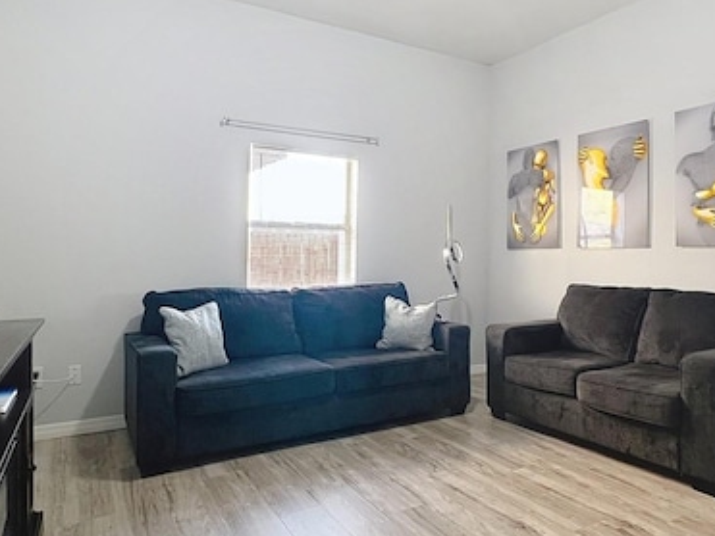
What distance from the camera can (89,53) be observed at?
3.58m

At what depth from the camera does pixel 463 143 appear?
500 cm

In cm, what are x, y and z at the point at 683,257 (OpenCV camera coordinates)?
(217, -7, 343)

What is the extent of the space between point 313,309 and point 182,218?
1102 millimetres

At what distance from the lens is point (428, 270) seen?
4.83 m

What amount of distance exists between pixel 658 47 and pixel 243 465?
3.78m

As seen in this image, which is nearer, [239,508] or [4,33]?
[239,508]

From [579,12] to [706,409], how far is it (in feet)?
9.80

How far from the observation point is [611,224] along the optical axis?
3.90 meters

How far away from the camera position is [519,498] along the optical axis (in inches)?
99.7

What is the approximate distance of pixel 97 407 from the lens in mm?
3664

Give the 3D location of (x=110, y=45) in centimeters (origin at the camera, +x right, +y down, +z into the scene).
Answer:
(-159, -146, 362)

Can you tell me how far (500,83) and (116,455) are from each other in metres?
4.29

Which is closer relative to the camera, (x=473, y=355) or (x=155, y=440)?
(x=155, y=440)

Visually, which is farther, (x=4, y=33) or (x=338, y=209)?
(x=338, y=209)

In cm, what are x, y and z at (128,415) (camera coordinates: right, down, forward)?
(-129, 84, 329)

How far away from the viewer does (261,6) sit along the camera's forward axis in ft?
13.3

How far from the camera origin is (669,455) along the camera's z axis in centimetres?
264

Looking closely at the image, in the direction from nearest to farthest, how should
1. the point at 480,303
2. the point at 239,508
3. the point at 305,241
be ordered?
1. the point at 239,508
2. the point at 305,241
3. the point at 480,303

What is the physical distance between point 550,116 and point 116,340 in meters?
3.71

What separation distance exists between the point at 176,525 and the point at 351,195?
9.13 feet

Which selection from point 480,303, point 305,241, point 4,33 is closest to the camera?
point 4,33

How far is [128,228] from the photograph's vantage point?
371cm
